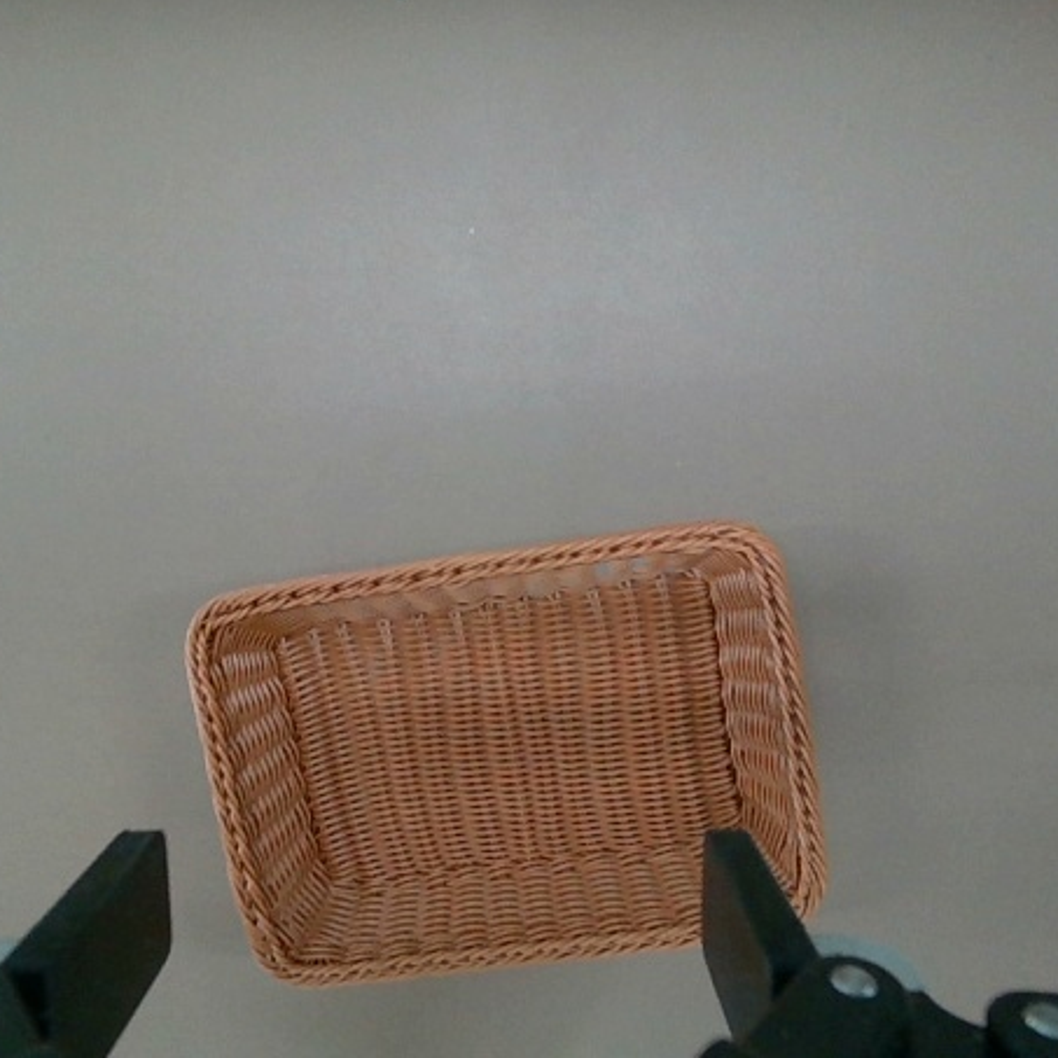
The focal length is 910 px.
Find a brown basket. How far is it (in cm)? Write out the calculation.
Position in the image: (479, 755)
Opposite edges: (215, 799), (805, 719)
Size in the image = sqrt((805 - 215)^2 + (799 - 719)^2) = 595 px
Real size: about 34.1 cm
Depth = focal length * real size / size in the image = 910 * 34.1 / 595 = 52.2 cm
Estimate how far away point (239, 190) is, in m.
0.550
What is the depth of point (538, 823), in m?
0.574
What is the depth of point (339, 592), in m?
0.516
